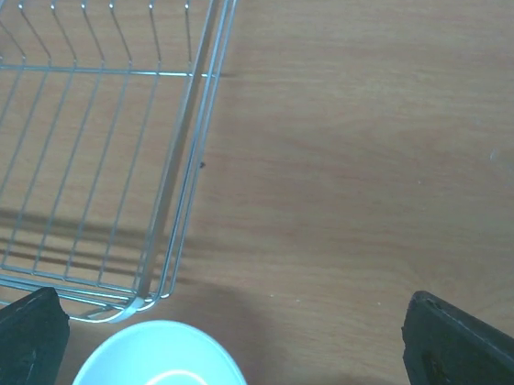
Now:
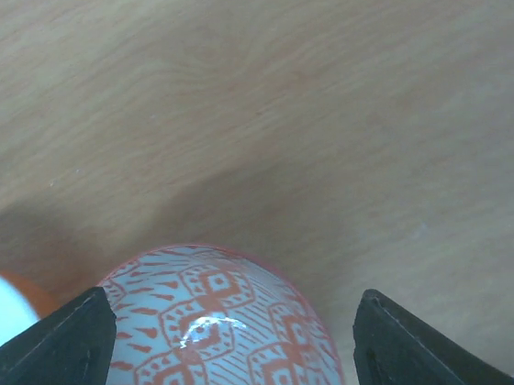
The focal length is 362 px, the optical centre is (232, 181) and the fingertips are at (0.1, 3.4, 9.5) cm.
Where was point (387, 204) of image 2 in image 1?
out of view
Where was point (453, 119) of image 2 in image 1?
out of view
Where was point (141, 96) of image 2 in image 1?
[378, 282]
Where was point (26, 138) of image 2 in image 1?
[272, 248]
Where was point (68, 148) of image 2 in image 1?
[299, 279]
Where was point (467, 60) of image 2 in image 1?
out of view
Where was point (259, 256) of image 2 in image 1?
out of view
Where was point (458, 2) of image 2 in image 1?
out of view
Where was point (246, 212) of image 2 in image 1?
out of view
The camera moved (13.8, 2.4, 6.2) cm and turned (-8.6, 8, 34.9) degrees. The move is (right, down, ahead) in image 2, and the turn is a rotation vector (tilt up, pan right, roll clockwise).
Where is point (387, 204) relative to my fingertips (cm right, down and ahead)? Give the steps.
In image 1: out of view, so can't triangulate
Estimated depth ≈ 19.0 cm
Right of the camera = (x - centre x) · depth / focal length = (387 - 232) · 19.0 / 362 = 8.1 cm
Down from the camera = (y - centre y) · depth / focal length = (204 - 181) · 19.0 / 362 = 1.2 cm
Offset = (right, down, depth) - fingertips = (8.1, 1.2, 19.0) - (0.1, 3.4, 9.5) = (8.0, -2.2, 9.5) cm
Between the fingers? no
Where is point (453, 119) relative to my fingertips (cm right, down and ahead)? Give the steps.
In image 1: out of view, so can't triangulate
Estimated depth ≈ 18.9 cm
Right of the camera ≈ 11.7 cm
Down from the camera ≈ -3.3 cm
Offset = (right, down, depth) - fingertips = (11.7, -3.3, 18.9) - (0.1, 3.4, 9.5) = (11.6, -6.7, 9.4) cm
Between the fingers? no
